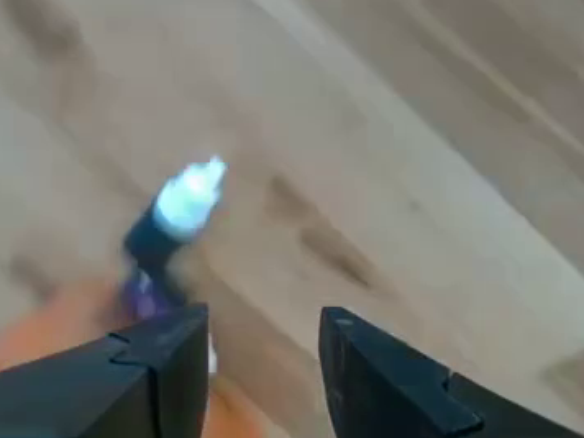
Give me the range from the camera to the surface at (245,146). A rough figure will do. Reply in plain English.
Its depth is about 18 centimetres.
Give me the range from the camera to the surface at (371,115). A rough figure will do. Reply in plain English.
Its depth is about 16 centimetres.
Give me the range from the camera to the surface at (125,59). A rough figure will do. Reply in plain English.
Its depth is about 17 centimetres.
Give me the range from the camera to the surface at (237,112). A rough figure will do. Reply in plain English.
Its depth is about 17 centimetres.
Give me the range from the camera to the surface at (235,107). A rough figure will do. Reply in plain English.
Its depth is about 17 centimetres.
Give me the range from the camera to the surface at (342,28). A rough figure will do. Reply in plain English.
Its depth is about 15 centimetres.
